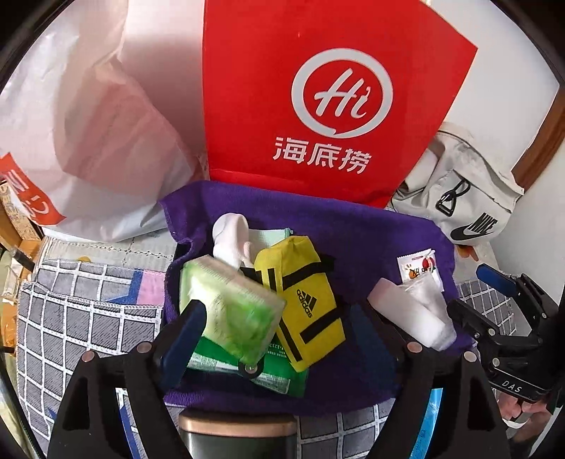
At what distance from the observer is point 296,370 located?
0.154 m

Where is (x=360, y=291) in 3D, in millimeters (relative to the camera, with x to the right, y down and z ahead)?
(90, 51, 225)

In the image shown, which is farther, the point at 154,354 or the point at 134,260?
the point at 134,260

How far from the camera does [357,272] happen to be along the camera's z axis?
23.7 cm

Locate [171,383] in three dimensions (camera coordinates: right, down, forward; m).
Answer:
(-0.042, 0.054, 0.064)

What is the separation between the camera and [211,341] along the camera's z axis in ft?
0.527

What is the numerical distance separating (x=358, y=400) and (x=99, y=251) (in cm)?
30.8

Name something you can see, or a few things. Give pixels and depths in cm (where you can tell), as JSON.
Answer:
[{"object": "white sock", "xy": [230, 240], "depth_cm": 16.9}, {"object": "white plastic bag", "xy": [88, 141]}, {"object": "red paper bag", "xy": [317, 99], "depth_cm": 14.2}, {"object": "green tissue pack", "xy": [230, 303], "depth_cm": 13.4}, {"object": "grey checked cloth", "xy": [81, 311]}, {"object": "purple towel", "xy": [371, 230], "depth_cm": 26.0}]

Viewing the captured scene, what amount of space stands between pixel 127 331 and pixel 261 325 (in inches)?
5.74

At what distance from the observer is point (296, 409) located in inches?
5.11

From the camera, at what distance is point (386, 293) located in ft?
0.577

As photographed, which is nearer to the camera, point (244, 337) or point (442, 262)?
point (244, 337)

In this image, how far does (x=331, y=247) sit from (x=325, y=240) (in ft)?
0.034

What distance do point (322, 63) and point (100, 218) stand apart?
0.226m

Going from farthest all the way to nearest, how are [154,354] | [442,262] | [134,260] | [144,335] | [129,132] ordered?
[442,262]
[134,260]
[144,335]
[129,132]
[154,354]

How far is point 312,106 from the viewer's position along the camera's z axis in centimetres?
14.9

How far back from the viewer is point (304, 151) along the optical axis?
190 millimetres

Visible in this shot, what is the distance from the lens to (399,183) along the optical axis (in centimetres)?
22.3
